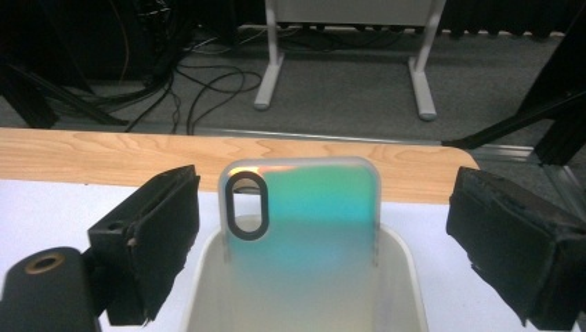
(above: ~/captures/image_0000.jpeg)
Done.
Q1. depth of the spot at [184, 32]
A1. 1771 mm

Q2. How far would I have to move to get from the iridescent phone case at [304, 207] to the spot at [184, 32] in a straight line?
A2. 1932 mm

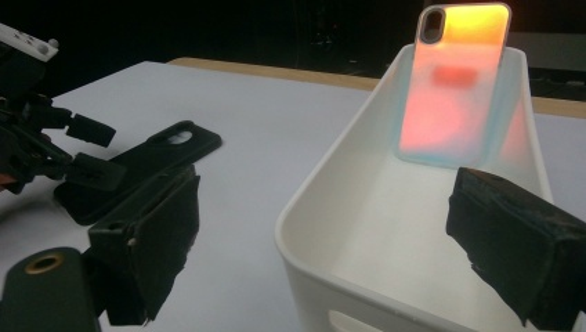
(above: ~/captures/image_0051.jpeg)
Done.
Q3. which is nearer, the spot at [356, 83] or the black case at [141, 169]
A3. the black case at [141, 169]

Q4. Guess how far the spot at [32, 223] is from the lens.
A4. 274 mm

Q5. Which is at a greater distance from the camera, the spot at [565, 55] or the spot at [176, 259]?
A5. the spot at [565, 55]

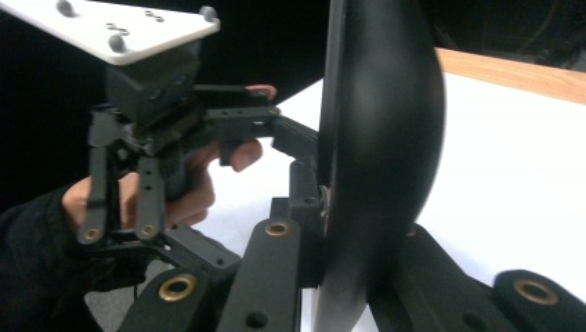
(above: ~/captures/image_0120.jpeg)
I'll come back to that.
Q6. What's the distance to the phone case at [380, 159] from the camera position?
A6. 44 mm

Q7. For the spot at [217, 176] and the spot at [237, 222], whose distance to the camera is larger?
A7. the spot at [217, 176]

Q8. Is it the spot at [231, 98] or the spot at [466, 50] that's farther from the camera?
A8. the spot at [466, 50]

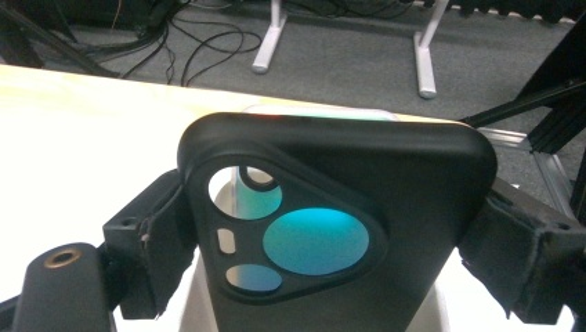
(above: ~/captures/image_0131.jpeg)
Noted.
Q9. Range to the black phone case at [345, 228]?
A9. 80 mm

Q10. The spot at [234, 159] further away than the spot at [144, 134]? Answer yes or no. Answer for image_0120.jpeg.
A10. yes

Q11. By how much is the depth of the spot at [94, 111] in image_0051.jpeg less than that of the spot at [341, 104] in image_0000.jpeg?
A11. 964 mm

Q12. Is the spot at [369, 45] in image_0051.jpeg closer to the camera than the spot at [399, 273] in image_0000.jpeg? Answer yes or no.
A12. no

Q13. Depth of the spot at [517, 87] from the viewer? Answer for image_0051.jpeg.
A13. 232 mm

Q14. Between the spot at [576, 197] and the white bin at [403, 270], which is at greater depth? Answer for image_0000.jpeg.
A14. the spot at [576, 197]

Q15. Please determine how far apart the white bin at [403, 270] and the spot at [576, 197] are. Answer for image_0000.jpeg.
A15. 1334 mm

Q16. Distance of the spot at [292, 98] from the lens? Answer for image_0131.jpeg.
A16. 1283 mm

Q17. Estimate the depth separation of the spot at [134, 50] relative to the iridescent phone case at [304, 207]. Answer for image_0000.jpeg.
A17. 1216 mm

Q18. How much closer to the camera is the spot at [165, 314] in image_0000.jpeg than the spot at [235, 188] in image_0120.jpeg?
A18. 231 mm

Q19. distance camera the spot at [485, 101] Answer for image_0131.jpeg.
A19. 1341 mm

